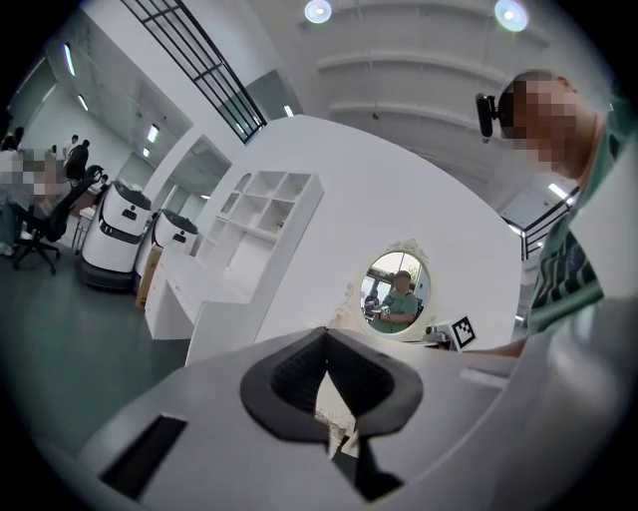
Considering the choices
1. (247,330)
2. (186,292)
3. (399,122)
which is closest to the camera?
(186,292)

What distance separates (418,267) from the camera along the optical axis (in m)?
0.925

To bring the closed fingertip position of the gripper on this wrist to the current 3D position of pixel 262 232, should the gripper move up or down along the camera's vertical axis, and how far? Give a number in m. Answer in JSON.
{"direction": "up", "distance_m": 0.223}

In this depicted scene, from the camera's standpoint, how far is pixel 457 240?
86.8 cm

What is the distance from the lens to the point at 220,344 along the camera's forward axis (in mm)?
800

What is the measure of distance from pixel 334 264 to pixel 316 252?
0.623 ft

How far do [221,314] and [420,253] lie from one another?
53.07 inches

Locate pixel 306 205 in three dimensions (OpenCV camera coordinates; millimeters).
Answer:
(-114, -403, 1213)

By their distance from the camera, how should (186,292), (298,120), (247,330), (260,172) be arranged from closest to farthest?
(186,292) < (247,330) < (260,172) < (298,120)

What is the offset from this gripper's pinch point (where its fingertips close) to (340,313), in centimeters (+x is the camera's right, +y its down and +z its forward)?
(12.7, 35.2, 85.2)

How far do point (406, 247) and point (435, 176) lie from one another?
793mm

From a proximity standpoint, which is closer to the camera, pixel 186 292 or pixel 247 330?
pixel 186 292

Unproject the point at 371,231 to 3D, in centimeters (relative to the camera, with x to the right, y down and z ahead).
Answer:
(39.4, -17.3, 111.9)

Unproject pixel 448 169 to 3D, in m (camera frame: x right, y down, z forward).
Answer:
(3.831, -2.531, 3.342)

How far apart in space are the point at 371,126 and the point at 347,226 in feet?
15.467

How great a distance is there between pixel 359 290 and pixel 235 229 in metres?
1.314

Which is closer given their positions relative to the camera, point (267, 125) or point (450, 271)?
point (450, 271)

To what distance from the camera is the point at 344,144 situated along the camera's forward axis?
1.553 metres

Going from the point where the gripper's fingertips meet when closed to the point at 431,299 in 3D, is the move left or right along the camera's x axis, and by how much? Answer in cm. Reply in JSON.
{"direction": "right", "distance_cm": 70.5}

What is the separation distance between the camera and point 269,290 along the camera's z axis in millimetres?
1130

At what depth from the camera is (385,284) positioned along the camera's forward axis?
0.970 m

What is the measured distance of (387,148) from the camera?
1345 mm

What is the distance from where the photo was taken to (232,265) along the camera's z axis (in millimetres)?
1451

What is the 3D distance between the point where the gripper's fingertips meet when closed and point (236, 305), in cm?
97.4

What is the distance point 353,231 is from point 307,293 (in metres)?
0.607

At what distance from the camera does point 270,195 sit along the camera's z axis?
5.161 feet

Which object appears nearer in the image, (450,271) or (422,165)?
(450,271)
